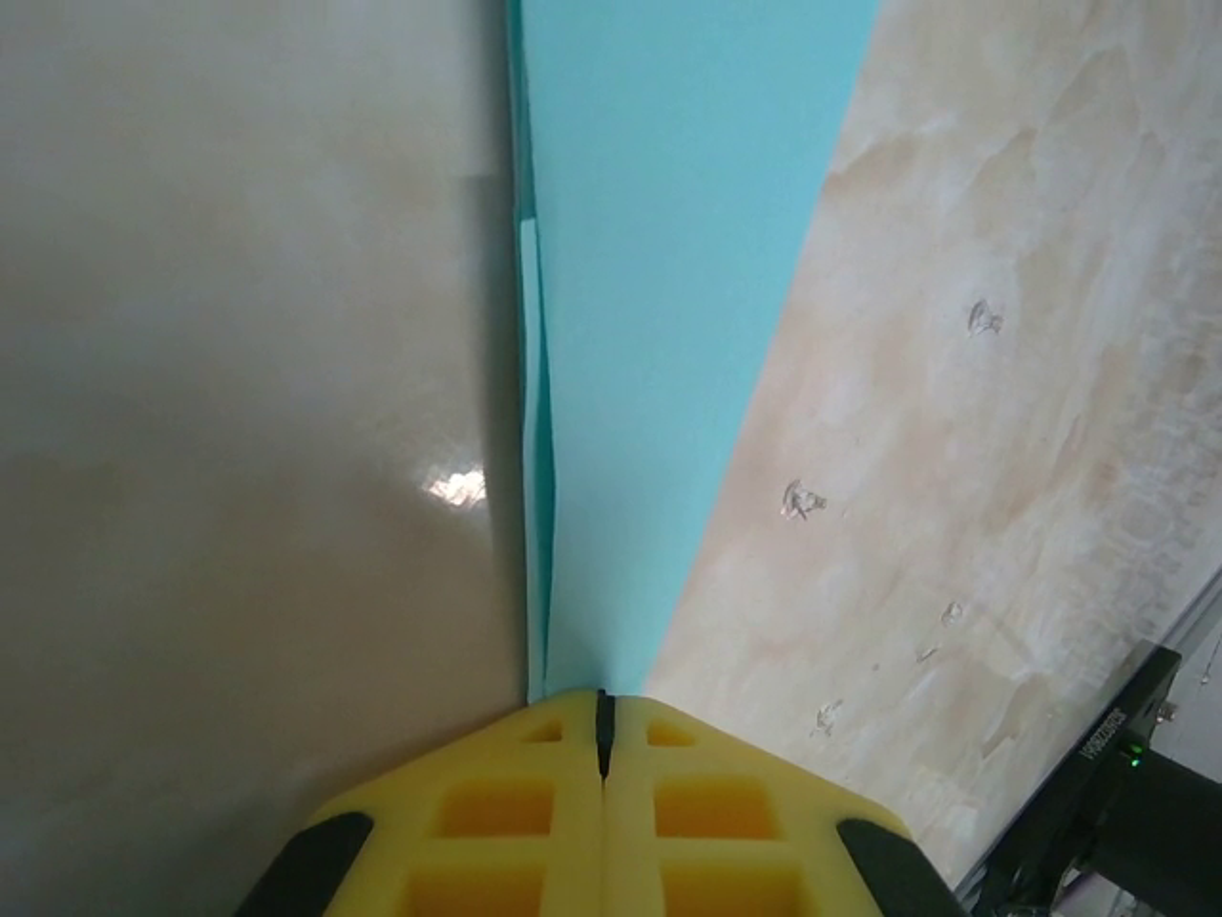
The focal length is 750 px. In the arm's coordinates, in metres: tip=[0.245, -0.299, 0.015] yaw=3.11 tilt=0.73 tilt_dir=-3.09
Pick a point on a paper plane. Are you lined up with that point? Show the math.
Paper plane: pixel (650, 287)
Going straight down, the gripper lands at: (589, 726)
Error right in the image: about 0.004 m
Error up in the image: about 0.055 m
Image right, in the arm's axes = (cos(yaw), sin(yaw)) = (cos(3.11), sin(3.11)) = (-1.000, 0.032)
Image up, in the arm's axes = (-sin(yaw), cos(yaw)) = (-0.032, -1.000)
Move = error right * image right + error up * image up = 0.004 * (-1.000, 0.032) + 0.055 * (-0.032, -1.000) = (-0.006, -0.055) m
Target = tip + move = (0.245, -0.299) + (-0.006, -0.055) = (0.239, -0.354) m
Length of the move = sqrt((-0.006)^2 + (-0.055)^2) = 0.055 m
Lined up (within 0.02 m)? 0.055 >= 0.02, so no
